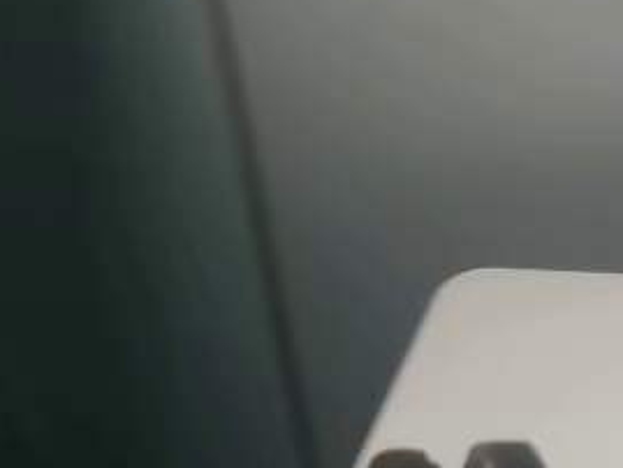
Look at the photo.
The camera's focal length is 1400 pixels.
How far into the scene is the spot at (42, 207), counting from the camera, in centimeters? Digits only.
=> 117.4
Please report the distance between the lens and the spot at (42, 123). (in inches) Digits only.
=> 43.8
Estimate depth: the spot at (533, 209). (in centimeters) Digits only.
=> 97.8
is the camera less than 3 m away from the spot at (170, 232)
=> Yep.
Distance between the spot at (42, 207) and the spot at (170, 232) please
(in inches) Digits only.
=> 4.6
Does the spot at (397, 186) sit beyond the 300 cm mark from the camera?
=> Nope.
